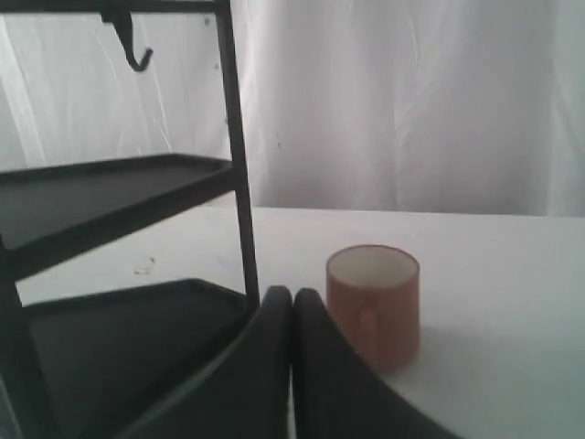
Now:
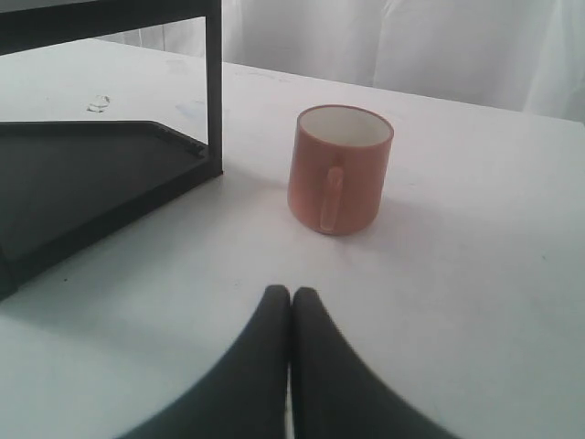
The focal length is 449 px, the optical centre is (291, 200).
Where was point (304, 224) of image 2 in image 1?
hidden
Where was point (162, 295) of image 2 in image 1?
out of view
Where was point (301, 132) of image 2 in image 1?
[331, 277]
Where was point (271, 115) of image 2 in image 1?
[302, 253]
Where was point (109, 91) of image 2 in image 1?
[153, 252]
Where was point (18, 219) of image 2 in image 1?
[77, 398]
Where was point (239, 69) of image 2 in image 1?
[269, 212]
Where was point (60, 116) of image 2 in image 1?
[112, 284]
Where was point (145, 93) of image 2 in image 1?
[186, 249]
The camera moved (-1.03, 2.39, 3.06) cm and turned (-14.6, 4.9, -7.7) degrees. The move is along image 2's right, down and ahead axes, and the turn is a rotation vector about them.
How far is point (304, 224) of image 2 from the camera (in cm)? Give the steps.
In image 1: hidden, so can't triangulate
Estimated depth ≈ 40.7 cm
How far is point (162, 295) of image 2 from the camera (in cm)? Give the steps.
In image 1: out of view, so can't triangulate
Estimated depth ≈ 32.8 cm
